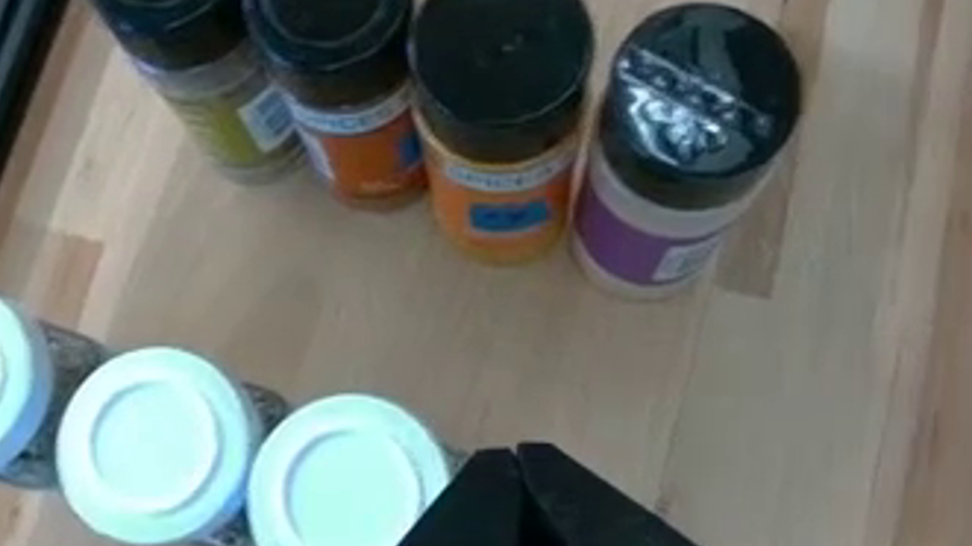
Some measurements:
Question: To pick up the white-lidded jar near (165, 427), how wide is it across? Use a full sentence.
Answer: A gripper closing on the white-lidded jar near (165, 427) needs an opening of about 1.7 inches.

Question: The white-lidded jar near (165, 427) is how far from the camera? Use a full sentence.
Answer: The white-lidded jar near (165, 427) is at a depth of 8.5 inches.

